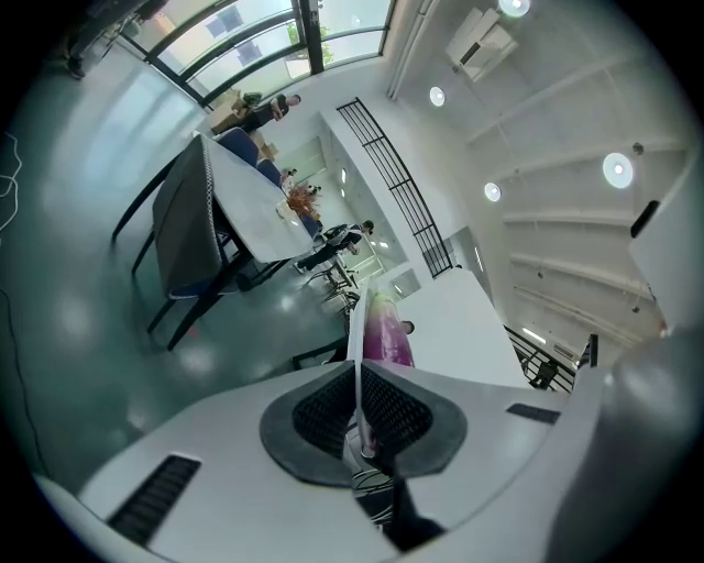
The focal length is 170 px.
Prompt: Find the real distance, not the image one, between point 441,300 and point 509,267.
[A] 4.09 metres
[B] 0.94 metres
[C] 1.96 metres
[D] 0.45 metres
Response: A

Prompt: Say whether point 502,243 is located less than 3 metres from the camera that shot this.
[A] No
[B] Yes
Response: A

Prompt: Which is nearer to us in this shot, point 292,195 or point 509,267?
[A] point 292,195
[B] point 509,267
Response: A

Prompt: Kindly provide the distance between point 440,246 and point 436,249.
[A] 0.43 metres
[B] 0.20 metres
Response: B

